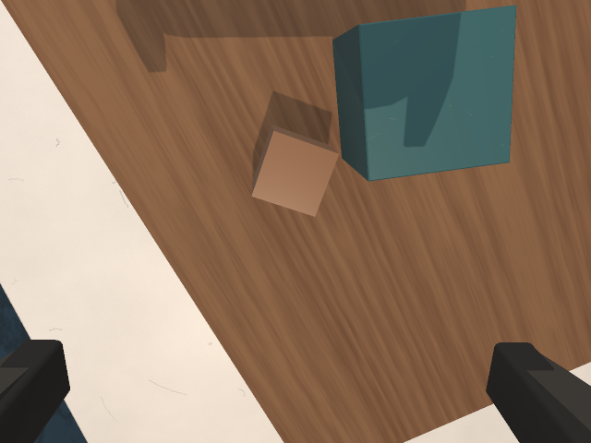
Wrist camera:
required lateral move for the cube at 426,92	right
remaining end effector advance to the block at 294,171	11.3cm
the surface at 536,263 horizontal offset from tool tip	15.6cm to the right
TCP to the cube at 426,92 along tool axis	8.9cm
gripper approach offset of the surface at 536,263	15.4cm
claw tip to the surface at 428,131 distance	11.6cm
